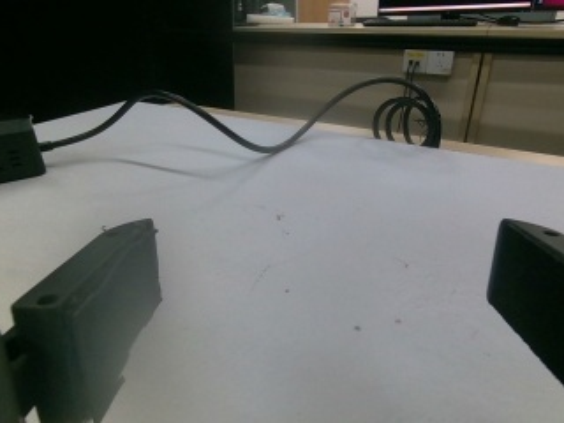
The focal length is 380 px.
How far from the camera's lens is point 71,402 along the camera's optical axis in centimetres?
6.1

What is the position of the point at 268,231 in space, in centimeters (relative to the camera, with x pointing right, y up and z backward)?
(-0.9, -1.4, -27.1)

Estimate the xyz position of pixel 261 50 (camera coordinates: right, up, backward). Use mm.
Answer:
(-88, 703, -1667)

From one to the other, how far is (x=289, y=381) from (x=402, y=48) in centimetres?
144.4

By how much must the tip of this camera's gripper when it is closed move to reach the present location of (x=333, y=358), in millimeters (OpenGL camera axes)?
(13, -58, -60)

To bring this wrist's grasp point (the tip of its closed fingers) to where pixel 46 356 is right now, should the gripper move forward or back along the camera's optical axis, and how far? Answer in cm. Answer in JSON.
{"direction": "back", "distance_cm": 5.2}

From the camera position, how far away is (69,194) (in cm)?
33.8

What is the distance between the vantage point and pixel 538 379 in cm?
15.8

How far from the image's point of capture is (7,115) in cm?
36.5

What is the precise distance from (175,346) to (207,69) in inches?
55.14

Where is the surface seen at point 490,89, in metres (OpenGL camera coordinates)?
(0.715, 0.419, -1.293)

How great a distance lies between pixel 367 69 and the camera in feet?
4.81

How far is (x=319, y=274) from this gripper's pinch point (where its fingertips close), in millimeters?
119

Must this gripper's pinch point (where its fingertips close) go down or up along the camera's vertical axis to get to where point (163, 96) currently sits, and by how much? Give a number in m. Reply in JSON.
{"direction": "up", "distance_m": 0.120}

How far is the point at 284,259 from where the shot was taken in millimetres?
240

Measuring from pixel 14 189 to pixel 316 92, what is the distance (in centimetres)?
140.5

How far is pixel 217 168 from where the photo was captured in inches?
14.98

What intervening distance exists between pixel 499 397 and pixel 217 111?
60.7 centimetres

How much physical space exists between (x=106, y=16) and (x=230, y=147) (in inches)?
35.64

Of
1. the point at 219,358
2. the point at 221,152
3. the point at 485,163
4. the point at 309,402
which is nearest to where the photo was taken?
the point at 309,402

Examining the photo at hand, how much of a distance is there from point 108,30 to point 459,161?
1079mm

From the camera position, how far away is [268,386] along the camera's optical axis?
6.30 inches

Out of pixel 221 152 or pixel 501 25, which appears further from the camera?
pixel 501 25

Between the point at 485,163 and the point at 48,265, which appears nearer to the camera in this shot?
the point at 48,265

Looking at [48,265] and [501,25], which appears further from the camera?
[501,25]

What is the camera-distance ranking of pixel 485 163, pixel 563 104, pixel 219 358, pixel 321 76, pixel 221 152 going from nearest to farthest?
pixel 219 358, pixel 485 163, pixel 221 152, pixel 563 104, pixel 321 76

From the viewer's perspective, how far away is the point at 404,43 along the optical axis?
1.36m
